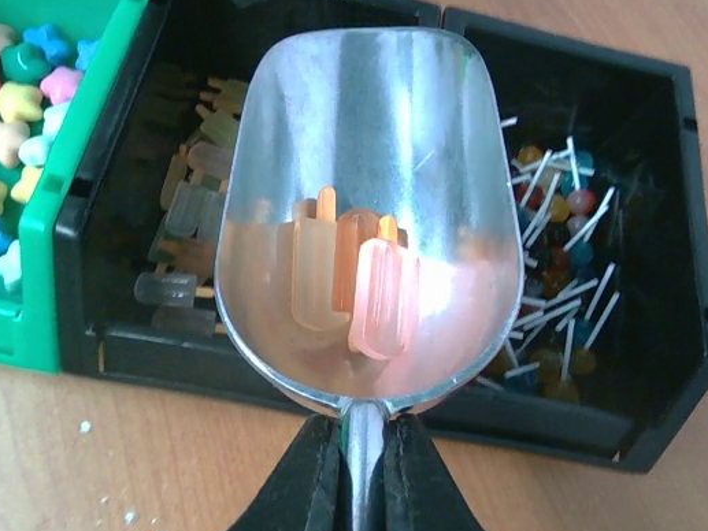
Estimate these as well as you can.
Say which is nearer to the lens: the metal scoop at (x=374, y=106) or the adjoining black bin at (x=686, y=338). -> the metal scoop
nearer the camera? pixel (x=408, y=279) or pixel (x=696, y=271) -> pixel (x=408, y=279)
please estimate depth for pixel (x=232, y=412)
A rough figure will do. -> about 238 millimetres
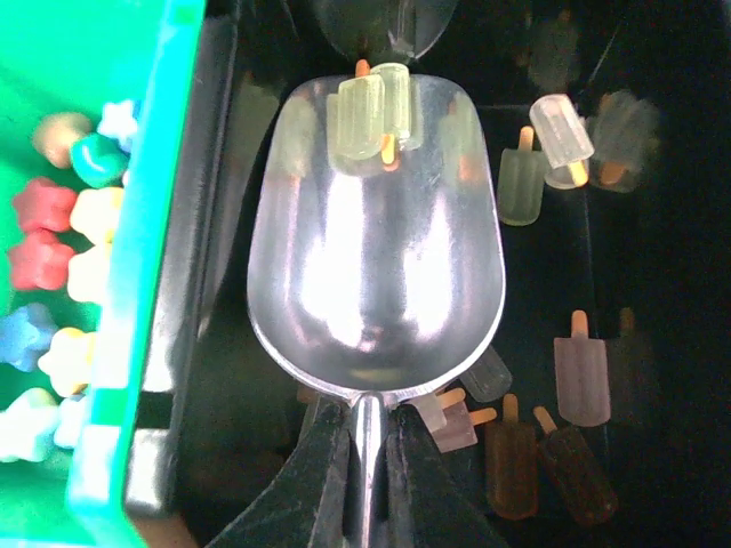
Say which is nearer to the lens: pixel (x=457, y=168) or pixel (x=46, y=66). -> pixel (x=457, y=168)
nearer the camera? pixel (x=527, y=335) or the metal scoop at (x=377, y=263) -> the metal scoop at (x=377, y=263)
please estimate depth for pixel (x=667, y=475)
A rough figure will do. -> about 108 millimetres
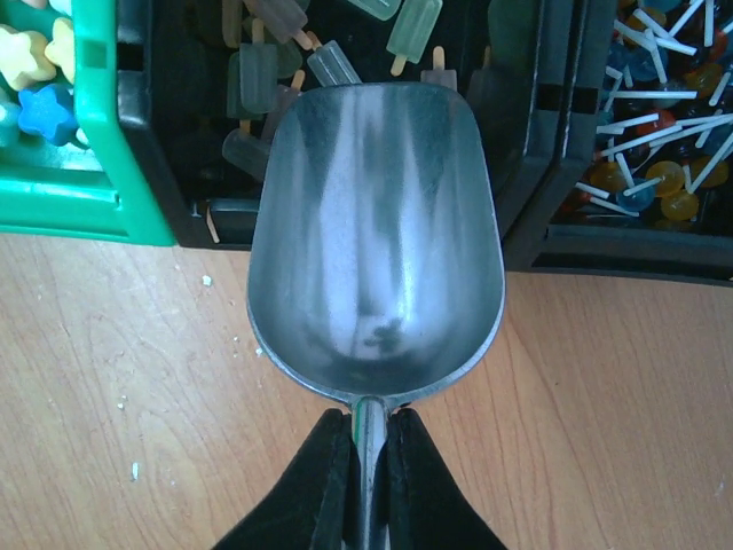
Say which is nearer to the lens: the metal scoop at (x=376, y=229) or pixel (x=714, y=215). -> the metal scoop at (x=376, y=229)
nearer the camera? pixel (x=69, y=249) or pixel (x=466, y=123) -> pixel (x=466, y=123)
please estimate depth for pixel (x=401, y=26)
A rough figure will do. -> about 184 millimetres
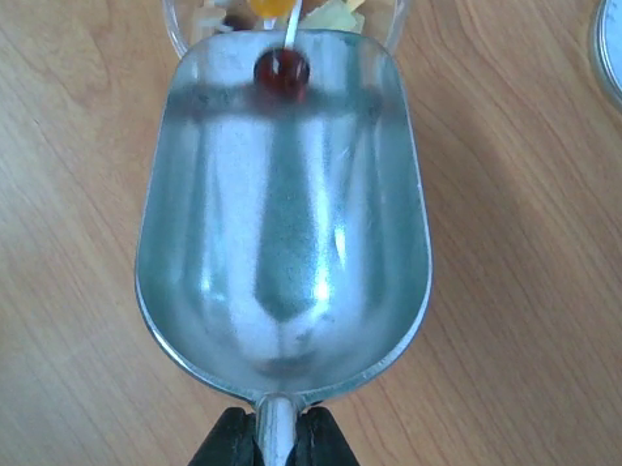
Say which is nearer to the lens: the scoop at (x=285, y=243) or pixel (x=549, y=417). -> the scoop at (x=285, y=243)
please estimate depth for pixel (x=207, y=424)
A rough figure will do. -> about 224 millimetres
